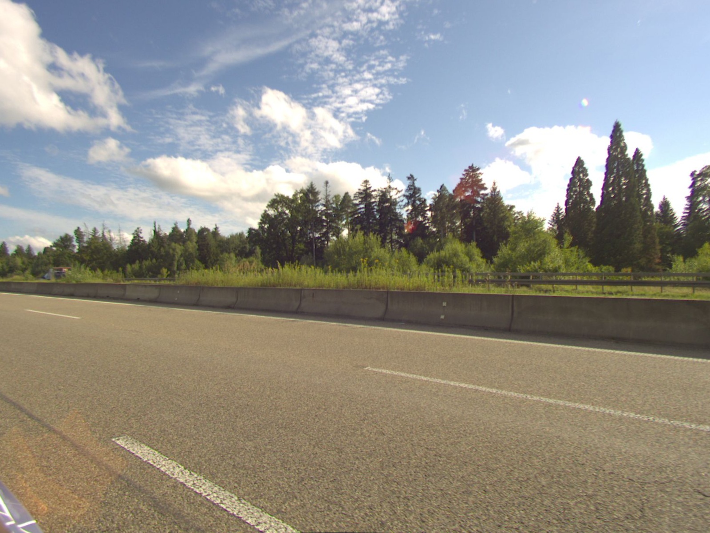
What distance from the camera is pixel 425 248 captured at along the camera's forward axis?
77901mm

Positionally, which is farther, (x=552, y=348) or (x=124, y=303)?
(x=124, y=303)

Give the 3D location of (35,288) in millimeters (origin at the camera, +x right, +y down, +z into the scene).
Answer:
(-24134, 1614, 32766)

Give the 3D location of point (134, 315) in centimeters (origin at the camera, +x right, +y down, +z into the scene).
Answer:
(-768, 166, 1518)

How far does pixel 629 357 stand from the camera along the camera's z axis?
7.19 m

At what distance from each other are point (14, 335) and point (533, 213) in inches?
1475

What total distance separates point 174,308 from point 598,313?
49.5 ft

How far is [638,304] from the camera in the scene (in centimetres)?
865

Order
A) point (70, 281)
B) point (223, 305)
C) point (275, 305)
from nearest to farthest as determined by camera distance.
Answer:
point (275, 305) → point (223, 305) → point (70, 281)

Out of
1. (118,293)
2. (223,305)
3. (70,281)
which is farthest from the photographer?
(70,281)

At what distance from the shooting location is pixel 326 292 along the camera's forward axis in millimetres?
13863

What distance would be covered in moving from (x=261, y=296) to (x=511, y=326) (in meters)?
9.07

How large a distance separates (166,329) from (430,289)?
701 cm

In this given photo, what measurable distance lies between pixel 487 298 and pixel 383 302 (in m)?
3.03

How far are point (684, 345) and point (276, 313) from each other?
36.0 feet

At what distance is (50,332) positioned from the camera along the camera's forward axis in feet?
36.4

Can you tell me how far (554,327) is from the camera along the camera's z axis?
9475mm

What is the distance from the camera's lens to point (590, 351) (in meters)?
7.57

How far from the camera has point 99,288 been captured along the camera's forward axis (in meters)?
25.3

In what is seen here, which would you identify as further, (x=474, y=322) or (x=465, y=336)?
(x=474, y=322)

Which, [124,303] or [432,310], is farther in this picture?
[124,303]

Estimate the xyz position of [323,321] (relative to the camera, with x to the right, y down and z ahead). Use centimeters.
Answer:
(-89, 152, 1260)

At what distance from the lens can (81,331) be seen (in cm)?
1122
